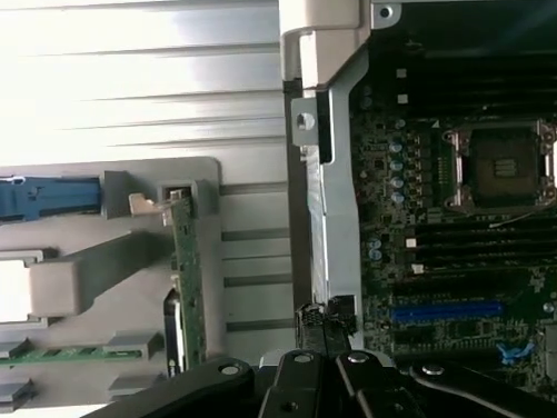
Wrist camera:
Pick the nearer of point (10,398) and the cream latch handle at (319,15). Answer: The cream latch handle at (319,15).
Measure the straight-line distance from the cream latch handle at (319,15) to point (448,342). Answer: 11.4 inches.
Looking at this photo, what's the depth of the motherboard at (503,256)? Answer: 14.0 inches.
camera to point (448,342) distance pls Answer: 14.4 inches.
